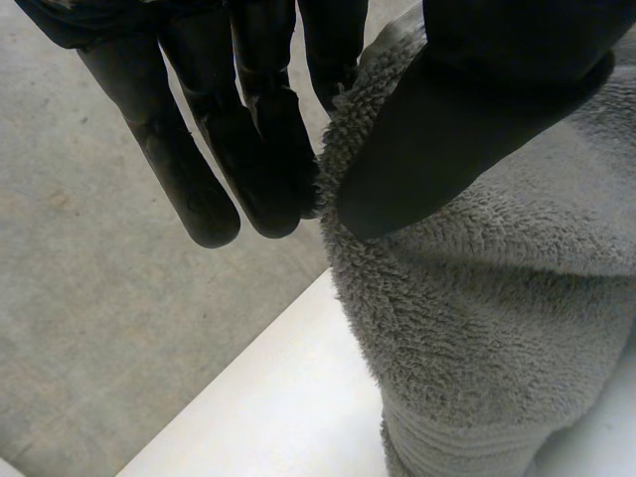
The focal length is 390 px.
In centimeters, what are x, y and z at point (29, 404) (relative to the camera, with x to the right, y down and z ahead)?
(-46.7, 26.3, 62.3)

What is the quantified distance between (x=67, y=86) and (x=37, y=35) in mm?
87

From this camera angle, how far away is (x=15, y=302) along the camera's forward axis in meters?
0.617

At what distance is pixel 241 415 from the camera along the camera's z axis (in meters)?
0.560

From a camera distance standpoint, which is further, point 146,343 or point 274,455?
point 146,343

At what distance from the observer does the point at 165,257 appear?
27.71 inches

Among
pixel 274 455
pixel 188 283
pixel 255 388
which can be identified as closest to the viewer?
pixel 274 455

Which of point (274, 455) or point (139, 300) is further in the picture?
point (139, 300)

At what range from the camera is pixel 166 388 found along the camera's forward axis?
701 millimetres

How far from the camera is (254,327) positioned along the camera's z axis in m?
0.763

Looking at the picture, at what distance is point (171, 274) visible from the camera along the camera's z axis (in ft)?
2.321

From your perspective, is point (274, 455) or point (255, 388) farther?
point (255, 388)

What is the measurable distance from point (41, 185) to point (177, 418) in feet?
1.507

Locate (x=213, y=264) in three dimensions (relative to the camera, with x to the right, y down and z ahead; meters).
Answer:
(-0.199, 0.043, 0.736)

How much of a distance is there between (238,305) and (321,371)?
28.2cm

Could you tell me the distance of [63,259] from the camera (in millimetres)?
642

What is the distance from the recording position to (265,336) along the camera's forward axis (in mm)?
738

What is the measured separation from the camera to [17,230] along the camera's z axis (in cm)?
61.8

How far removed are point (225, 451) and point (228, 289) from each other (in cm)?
30.2

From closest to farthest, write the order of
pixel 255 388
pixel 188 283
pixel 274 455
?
pixel 274 455 → pixel 255 388 → pixel 188 283

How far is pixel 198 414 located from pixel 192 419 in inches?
0.50

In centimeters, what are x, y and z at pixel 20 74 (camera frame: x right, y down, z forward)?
(-47.7, -26.9, 61.9)

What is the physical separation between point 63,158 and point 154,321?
12.38 inches
